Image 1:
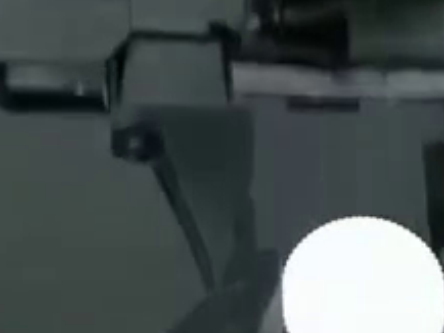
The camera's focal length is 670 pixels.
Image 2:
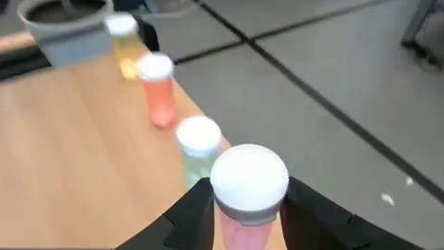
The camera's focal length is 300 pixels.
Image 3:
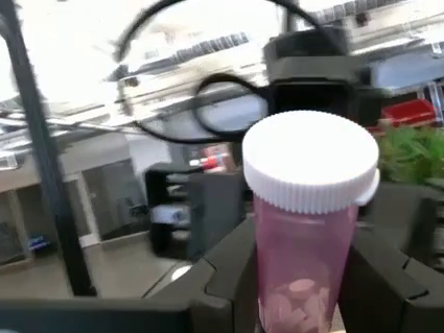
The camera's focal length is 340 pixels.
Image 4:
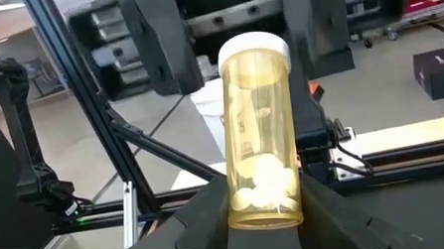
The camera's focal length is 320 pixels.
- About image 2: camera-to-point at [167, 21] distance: 2.51 m
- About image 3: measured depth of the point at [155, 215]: 0.20 m
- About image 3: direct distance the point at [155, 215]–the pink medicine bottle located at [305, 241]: 0.15 m
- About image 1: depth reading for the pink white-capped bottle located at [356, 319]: 0.10 m
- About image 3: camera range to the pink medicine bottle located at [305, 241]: 0.07 m
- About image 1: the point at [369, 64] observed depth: 0.17 m
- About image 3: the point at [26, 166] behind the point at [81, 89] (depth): 0.72 m
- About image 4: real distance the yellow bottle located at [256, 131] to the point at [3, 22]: 4.99 m
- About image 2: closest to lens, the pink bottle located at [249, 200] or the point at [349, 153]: The pink bottle located at [249, 200]
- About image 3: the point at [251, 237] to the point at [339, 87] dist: 0.11 m
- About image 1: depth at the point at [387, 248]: 0.11 m
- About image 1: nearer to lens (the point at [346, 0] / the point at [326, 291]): The point at [326, 291]
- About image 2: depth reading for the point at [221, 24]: 2.49 m
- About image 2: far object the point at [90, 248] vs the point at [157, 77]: The point at [157, 77]
